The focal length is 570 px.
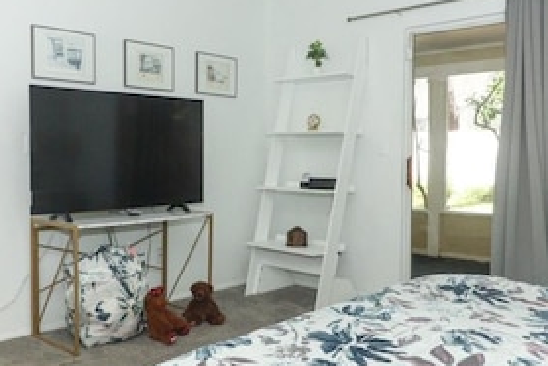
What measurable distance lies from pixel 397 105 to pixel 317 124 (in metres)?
0.67

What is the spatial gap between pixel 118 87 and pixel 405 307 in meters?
2.60

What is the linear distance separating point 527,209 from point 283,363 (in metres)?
2.39

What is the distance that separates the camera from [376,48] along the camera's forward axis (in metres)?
4.14

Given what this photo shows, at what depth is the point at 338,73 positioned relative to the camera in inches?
166

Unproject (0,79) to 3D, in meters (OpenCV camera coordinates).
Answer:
(-1.57, -0.59, 3.24)

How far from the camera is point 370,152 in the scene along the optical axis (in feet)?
13.8

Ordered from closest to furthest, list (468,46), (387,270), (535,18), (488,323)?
(488,323) < (535,18) < (387,270) < (468,46)

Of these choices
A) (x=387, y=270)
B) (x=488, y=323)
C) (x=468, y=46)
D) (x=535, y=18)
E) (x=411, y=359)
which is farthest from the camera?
(x=468, y=46)

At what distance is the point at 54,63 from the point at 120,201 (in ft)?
3.07

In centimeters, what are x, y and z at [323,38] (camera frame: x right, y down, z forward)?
(38, -113, 445)

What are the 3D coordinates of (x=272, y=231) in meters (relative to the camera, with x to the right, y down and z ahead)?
(-0.02, 0.39, 4.72)

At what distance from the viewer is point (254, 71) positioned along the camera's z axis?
473cm

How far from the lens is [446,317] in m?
1.84

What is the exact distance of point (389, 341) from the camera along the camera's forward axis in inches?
63.9

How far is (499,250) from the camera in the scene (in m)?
3.42

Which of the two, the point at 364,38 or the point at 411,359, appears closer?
the point at 411,359

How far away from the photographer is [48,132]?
10.4ft

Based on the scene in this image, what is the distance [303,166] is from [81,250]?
6.12 ft

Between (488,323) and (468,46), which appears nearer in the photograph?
(488,323)

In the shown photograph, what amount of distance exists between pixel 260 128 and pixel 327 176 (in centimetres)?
73

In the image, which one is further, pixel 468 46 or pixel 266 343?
pixel 468 46

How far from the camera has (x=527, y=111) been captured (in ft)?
10.9
